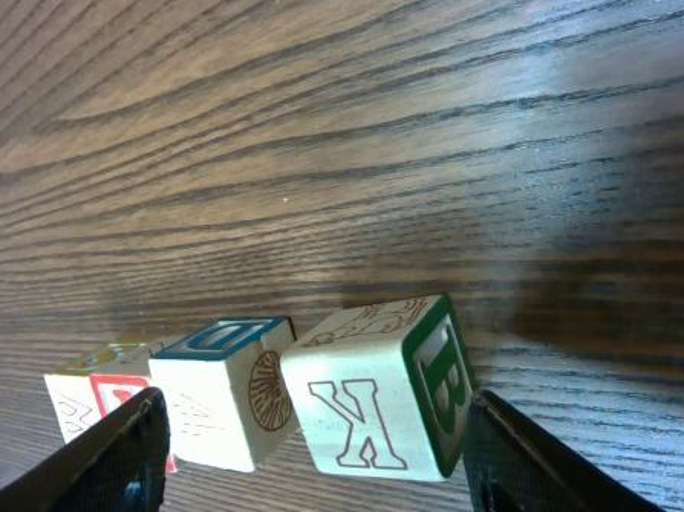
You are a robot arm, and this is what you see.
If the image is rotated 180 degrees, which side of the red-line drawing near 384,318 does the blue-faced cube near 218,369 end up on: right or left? right
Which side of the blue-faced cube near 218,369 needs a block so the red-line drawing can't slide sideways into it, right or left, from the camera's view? right
